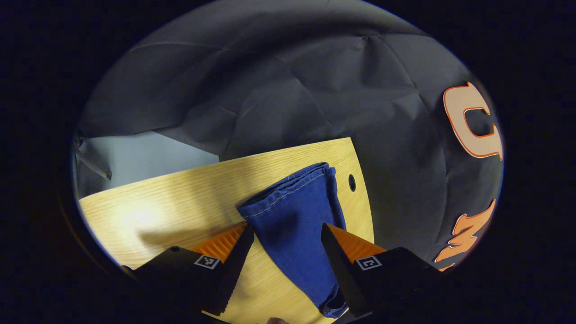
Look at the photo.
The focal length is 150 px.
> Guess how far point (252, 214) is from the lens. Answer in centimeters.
Roughly 16.8 centimetres.
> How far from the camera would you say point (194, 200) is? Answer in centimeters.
Roughly 13.2 centimetres.
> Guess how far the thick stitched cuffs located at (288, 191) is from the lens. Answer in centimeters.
Roughly 22.3 centimetres.
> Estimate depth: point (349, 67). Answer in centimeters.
Roughly 37.0 centimetres.
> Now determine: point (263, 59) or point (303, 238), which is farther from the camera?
Point (263, 59).
